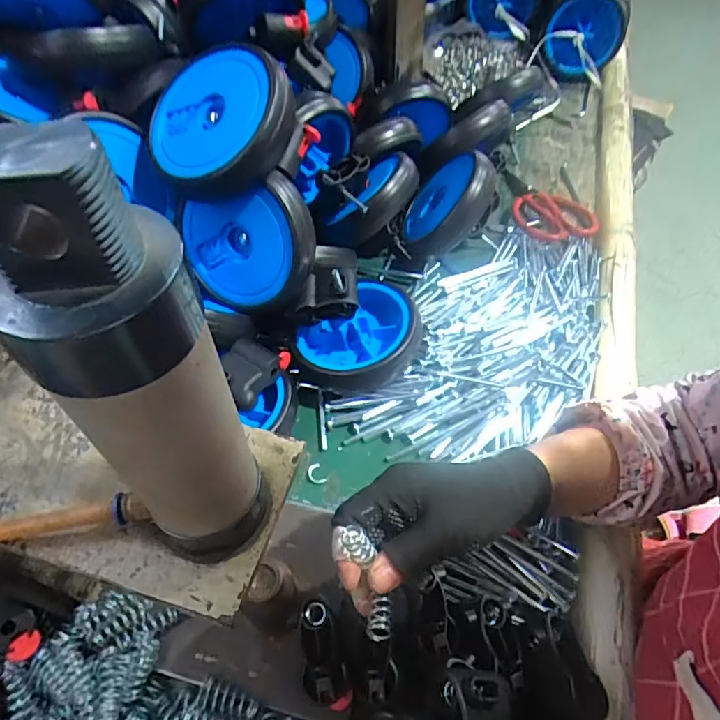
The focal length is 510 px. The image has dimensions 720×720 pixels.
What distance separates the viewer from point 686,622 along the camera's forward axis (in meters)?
0.280

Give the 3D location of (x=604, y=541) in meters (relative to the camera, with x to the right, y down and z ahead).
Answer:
(0.191, 0.142, 0.393)

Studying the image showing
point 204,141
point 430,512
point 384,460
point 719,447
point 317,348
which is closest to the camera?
point 430,512

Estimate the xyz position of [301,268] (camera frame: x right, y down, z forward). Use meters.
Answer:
(-0.052, -0.081, 0.456)

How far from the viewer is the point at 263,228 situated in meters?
0.446

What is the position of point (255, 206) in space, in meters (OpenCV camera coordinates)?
(-0.089, -0.130, 0.437)

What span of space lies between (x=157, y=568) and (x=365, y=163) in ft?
1.523

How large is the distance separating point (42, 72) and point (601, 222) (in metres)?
0.633

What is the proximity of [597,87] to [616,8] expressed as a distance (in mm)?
118

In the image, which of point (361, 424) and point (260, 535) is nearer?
point (260, 535)

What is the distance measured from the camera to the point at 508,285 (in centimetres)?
58.4

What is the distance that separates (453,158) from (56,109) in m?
0.422

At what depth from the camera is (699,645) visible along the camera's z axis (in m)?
0.261

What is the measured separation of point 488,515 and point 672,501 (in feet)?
0.546

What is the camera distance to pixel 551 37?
84.8 centimetres

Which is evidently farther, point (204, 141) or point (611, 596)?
point (204, 141)

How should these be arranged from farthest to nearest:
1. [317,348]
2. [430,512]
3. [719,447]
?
1. [317,348]
2. [719,447]
3. [430,512]

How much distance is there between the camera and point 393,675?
1.054ft

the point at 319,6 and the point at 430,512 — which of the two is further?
the point at 319,6

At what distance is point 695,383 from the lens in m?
0.394

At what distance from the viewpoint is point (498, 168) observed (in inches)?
27.47

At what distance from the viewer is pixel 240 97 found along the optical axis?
16.58 inches

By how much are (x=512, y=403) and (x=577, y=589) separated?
0.543 ft
